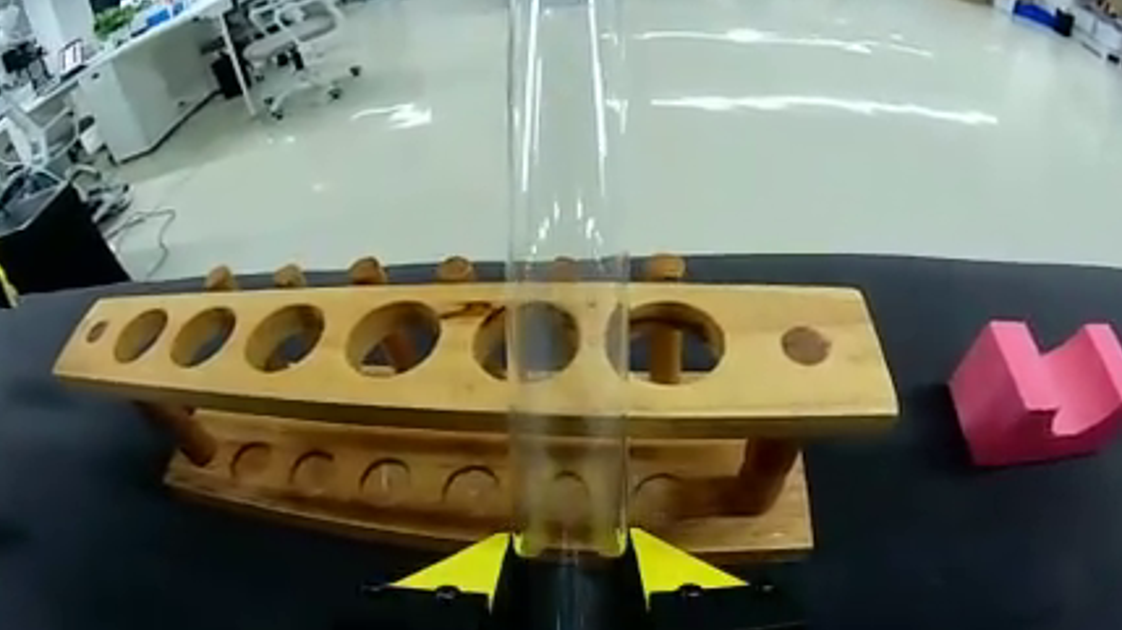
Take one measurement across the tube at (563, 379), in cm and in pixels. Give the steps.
Real span ≈ 1.9 cm
Edge pixels: (510, 379), (623, 380)
Apparent span = sqrt((623 - 510)^2 + (380 - 379)^2) = 113 px
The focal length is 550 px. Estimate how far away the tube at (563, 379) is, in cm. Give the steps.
Distance from the camera = focal length * real span / apparent span = 550 * 1.9 / 113 = 9.2 cm
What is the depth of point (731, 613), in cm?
7.4
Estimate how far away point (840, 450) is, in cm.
17.9
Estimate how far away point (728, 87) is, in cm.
219.9
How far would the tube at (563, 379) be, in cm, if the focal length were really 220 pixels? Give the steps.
Distance from the camera = focal length * real span / apparent span = 220 * 1.9 / 113 = 3.7 cm
